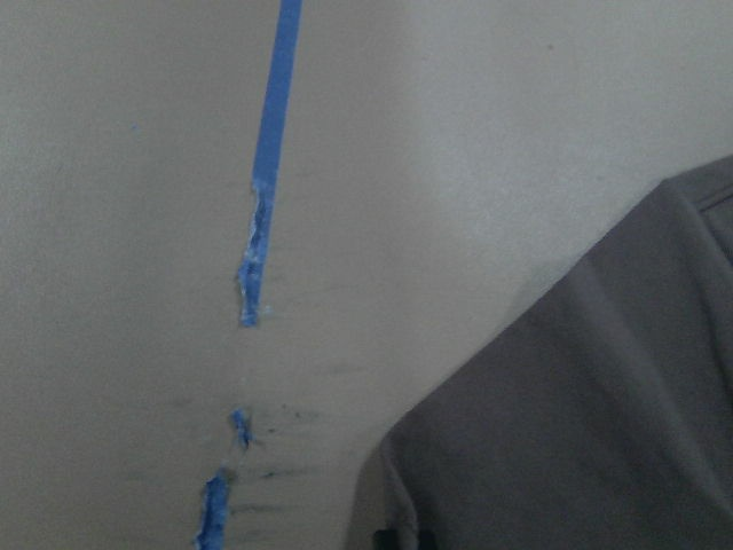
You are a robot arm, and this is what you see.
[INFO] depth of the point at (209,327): 0.20 meters
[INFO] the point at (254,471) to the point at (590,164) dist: 0.19 meters
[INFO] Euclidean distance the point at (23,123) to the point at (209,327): 0.13 meters
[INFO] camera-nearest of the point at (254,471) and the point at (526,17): The point at (254,471)
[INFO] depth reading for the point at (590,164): 0.23 meters
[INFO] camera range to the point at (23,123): 0.23 meters
